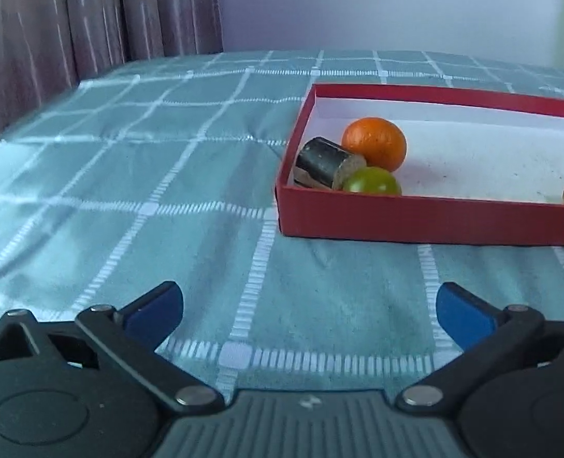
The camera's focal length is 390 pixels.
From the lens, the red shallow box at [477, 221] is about 187mm away.
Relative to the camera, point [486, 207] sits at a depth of 178mm.
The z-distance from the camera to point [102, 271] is 202mm.
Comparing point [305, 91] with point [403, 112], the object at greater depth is point [305, 91].
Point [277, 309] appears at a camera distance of 178mm.
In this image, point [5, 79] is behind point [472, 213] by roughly 434mm.
